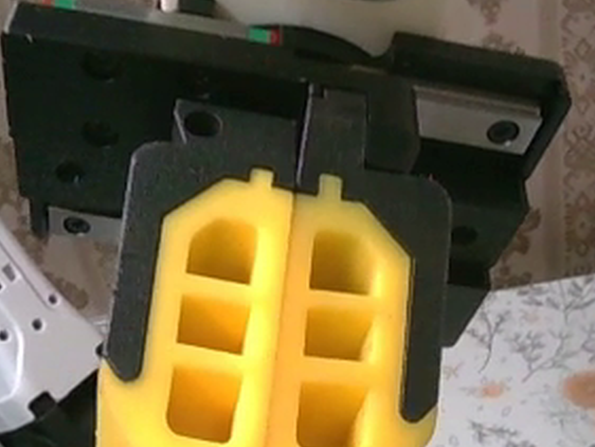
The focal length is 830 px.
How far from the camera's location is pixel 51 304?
16.99 inches

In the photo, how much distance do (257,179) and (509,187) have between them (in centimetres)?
6.3

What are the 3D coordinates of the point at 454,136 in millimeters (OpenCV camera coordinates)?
(30, -16, 162)

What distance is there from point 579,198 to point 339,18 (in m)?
0.644

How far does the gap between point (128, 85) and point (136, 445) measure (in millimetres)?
63

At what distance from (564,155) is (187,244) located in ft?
2.172

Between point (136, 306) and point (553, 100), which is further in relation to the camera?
point (553, 100)

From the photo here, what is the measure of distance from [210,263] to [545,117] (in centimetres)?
7.3

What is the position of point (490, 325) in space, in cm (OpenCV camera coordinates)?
(15.2, 8.1, 66.0)

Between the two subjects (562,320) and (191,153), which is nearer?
(191,153)

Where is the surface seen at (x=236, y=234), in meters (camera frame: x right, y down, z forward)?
(-0.010, 0.002, 0.128)

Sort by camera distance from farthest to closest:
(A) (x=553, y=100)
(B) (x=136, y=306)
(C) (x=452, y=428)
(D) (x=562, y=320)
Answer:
1. (D) (x=562, y=320)
2. (C) (x=452, y=428)
3. (A) (x=553, y=100)
4. (B) (x=136, y=306)

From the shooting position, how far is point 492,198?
16.9cm

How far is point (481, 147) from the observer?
16.4 centimetres

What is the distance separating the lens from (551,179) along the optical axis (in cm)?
74.4

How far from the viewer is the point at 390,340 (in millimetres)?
124

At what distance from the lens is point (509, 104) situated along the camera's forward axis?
0.521 feet

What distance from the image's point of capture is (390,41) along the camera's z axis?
0.160 m

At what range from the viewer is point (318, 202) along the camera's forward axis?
0.130 metres

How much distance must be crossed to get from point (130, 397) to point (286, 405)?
22 millimetres

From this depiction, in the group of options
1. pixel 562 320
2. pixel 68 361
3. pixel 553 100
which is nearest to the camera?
pixel 553 100

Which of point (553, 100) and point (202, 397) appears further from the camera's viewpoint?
point (553, 100)

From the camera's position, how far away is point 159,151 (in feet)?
0.424
